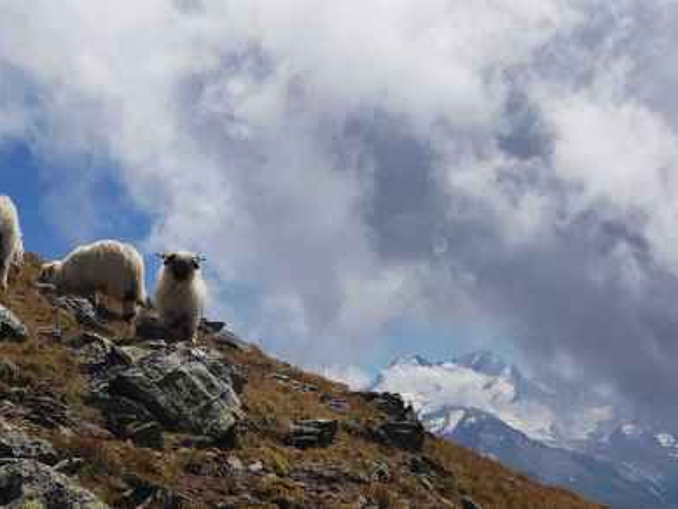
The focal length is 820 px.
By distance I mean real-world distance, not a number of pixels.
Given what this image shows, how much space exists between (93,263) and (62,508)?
17.3 m

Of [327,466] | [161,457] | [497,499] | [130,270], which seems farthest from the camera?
[130,270]

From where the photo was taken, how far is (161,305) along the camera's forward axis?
79.4 feet

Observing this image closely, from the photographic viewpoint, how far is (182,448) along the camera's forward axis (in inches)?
579

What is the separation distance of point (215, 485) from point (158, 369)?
11.2 ft

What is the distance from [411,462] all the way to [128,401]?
26.0 feet

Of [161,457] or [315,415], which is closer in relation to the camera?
[161,457]

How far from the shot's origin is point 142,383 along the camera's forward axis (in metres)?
15.7

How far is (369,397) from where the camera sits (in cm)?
2695

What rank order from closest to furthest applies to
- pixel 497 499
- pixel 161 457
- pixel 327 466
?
pixel 161 457
pixel 327 466
pixel 497 499

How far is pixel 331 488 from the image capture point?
16.0 meters

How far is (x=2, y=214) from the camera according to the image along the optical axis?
74.9 ft

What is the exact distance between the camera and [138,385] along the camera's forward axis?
51.5 ft

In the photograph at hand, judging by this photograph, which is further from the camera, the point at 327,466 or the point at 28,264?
the point at 28,264

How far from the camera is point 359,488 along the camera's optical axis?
1642 cm

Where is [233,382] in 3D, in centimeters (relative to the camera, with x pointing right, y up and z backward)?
(-252, -304, -1945)

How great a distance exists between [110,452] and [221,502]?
194 centimetres

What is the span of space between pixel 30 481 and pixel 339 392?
57.0 feet

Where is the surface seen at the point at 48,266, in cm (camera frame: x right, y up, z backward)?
(-1019, -43, -2814)

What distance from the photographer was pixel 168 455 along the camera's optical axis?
46.2 ft

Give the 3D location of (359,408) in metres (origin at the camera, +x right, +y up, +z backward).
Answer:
(0.59, -4.60, -24.76)

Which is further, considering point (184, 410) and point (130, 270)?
point (130, 270)

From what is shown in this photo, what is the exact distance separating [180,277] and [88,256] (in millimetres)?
4418
